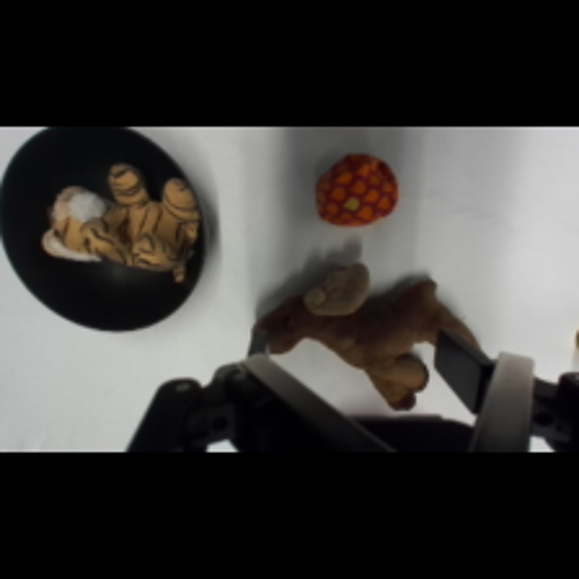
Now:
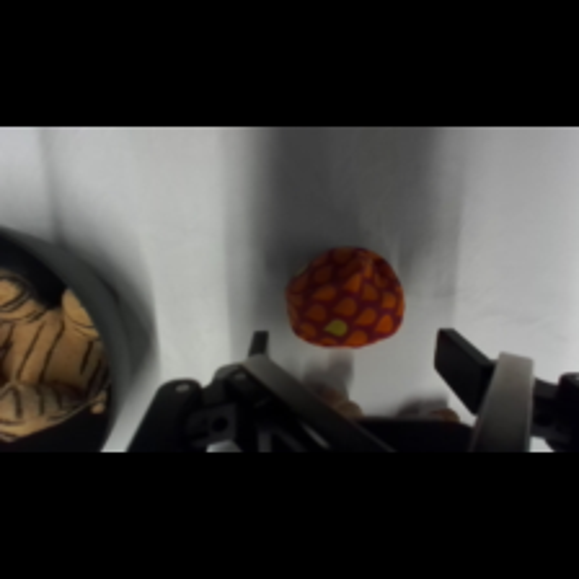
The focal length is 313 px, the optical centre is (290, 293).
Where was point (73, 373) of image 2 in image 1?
[172, 239]
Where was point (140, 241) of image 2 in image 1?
[210, 155]
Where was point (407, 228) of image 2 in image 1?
[401, 145]
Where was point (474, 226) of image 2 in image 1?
[450, 143]
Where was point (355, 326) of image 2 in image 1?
[364, 203]
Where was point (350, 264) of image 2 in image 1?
[361, 160]
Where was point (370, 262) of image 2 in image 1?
[375, 162]
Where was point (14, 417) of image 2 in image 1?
[150, 249]
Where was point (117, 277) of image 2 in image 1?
[193, 183]
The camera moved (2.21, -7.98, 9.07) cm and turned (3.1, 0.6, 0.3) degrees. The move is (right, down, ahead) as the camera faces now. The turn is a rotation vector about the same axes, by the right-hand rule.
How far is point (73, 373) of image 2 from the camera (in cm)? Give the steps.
Match in image 1: (172, 239)
Lens distortion: small
Without the rotation = (172, 239) rotated by (-3.1, -0.6, -0.3) degrees = (169, 257)
Parallax in y = 257 − 373 = -116 px
Pixels from centre = 257 − 293 = -36 px
Depth = (focal length × move down − pixels from centre × move ahead) / parallax = (313 × (-7.98) − (-36) × 9.07) / (-116) = (-2497.74 − (-326.52)) / (-116) = -2171.22 / (-116) = 18.7 cm
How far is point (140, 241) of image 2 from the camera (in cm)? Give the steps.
Match in image 1: (210, 155)
Lens distortion: small
Without the rotation = (210, 155) rotated by (-3.1, -0.6, -0.3) degrees = (208, 175)
Parallax in x = 208 − 140 = 68 px
Pixels from centre = 208 − 290 = -82 px
Depth = (focal length × move right − pixels from centre × move ahead) / parallax = (313 × 2.21 − (-82) × 9.07) / 68 = (691.73 − (-743.74)) / 68 = 1435.47 / 68 = 21.1 cm
